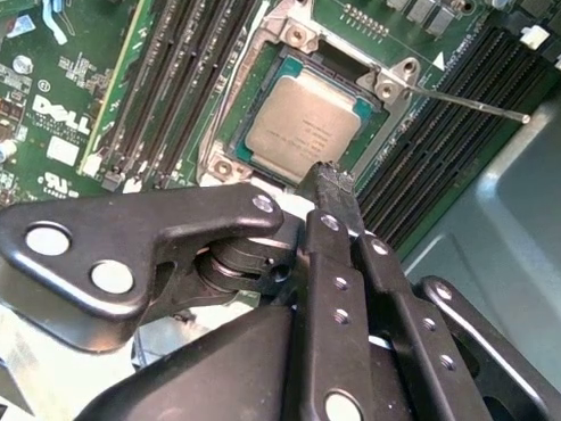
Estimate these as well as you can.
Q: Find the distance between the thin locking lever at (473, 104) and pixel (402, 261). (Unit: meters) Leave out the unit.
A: 0.118
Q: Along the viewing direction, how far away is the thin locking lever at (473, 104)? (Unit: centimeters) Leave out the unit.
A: 15.5
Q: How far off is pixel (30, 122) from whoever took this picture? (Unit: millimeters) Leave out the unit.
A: 212
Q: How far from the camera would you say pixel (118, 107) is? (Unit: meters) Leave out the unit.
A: 0.201
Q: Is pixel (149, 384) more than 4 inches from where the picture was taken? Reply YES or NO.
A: NO
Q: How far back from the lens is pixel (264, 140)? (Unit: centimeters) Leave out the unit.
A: 20.8
